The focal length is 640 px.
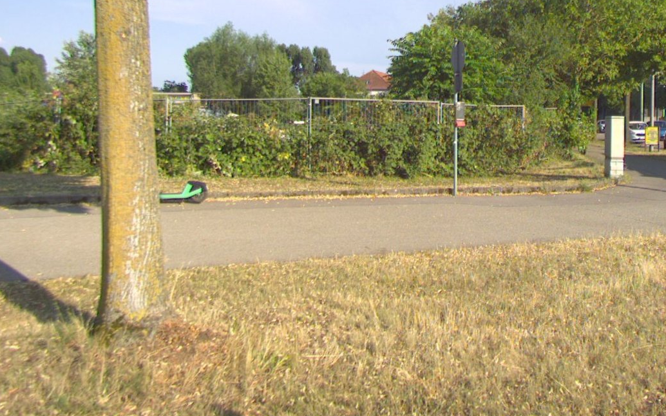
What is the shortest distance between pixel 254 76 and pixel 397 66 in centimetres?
6228

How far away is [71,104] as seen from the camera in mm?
17307

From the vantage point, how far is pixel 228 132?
15.5 meters

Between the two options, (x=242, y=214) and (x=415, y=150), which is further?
(x=415, y=150)

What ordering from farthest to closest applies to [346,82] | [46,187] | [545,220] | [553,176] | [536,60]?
[346,82] → [536,60] → [553,176] → [46,187] → [545,220]

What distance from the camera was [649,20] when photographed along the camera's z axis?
20658 mm

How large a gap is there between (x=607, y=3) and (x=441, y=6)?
8.20m

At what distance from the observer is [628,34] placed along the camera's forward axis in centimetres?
2507

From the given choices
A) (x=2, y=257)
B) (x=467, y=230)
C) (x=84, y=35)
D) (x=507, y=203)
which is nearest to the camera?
(x=2, y=257)

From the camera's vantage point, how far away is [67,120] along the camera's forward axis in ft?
55.9

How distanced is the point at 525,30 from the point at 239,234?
1549 centimetres

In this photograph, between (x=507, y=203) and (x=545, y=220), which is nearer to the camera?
(x=545, y=220)

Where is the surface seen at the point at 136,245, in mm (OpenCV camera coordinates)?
(-2037, 362, 7146)

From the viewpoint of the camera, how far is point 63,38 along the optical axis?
7131 centimetres

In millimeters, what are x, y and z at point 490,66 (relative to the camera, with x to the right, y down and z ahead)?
(4958, -4259, 19420)

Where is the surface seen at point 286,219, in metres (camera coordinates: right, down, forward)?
(-0.60, 0.13, 8.71)

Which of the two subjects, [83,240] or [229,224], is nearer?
[83,240]

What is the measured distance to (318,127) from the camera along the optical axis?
55.5 ft

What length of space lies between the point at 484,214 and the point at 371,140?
6.92 m

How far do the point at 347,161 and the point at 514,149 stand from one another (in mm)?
5686

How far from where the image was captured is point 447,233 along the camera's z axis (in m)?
7.82

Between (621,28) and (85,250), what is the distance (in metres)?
23.5

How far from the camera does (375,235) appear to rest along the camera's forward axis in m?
7.74
